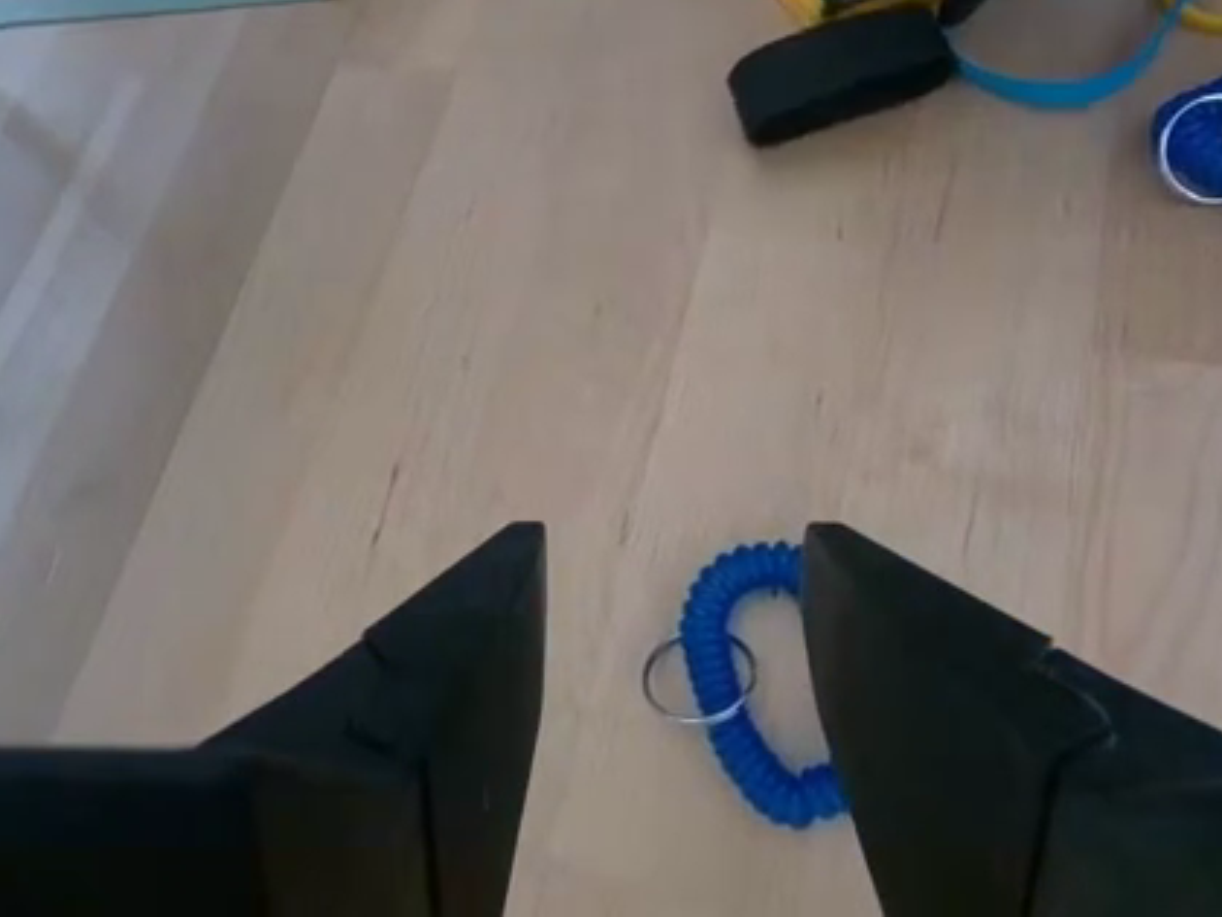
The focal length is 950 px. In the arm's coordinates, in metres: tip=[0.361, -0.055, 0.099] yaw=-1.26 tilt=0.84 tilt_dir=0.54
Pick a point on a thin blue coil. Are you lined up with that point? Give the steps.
Thin blue coil: pixel (798, 799)
Where the gripper would land if it went straight down: (758, 705)
Error right in the image ≈ 0.007 m
Error up in the image ≈ -0.020 m
Image right, in the arm's axes = (cos(yaw), sin(yaw)) = (cos(-1.26), sin(-1.26)) = (0.306, -0.952)
Image up, in the arm's axes = (-sin(yaw), cos(yaw)) = (0.952, 0.306)
Move = error right × image right + error up × image up = 0.007 × (0.306, -0.952) + (-0.020) × (0.952, 0.306) = (-0.017, -0.013) m
Target = tip + move = (0.361, -0.055) + (-0.017, -0.013) = (0.344, -0.068) m
Length of the move = √((-0.017)² + (-0.013)²) = 0.021 m
Lined up (within 0.02 m)? 0.021 ≥ 0.02, so no
